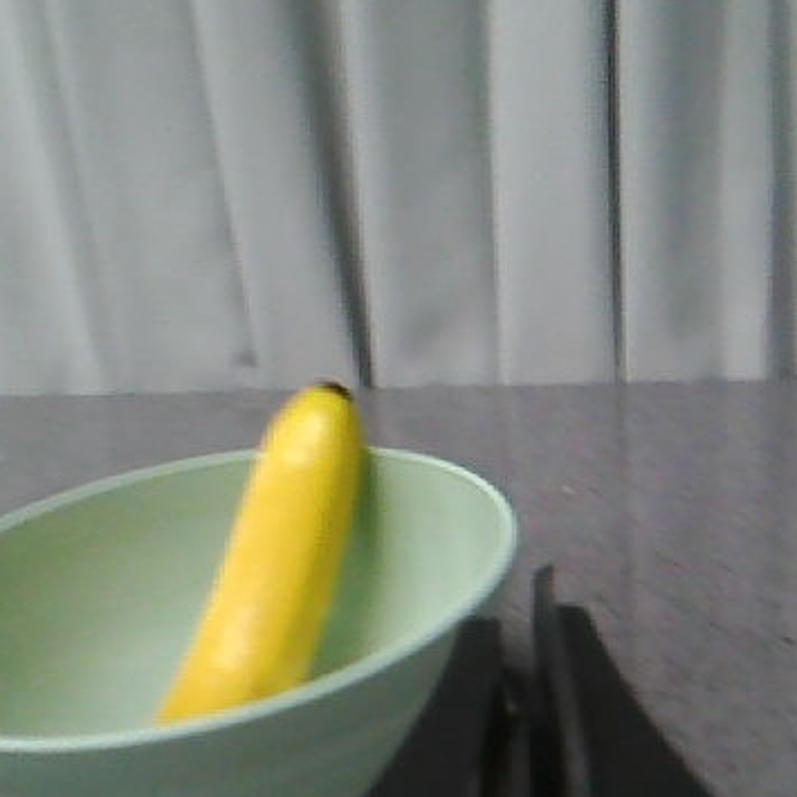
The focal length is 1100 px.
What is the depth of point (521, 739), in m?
0.096
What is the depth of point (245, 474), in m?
0.449
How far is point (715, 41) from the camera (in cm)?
72.9
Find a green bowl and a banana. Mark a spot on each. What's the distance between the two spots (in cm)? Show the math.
Green bowl: pixel (21, 656), depth ≈ 39.0 cm
Banana: pixel (254, 645), depth ≈ 38.0 cm
Gap in the image plane ≈ 8.4 cm
Depth gap = 39.0 − 38.0 = 1.0 cm
Distance = √(gap in the image plane² + depth gap²) = √(8.4² + 1.0²) = 8.5 cm
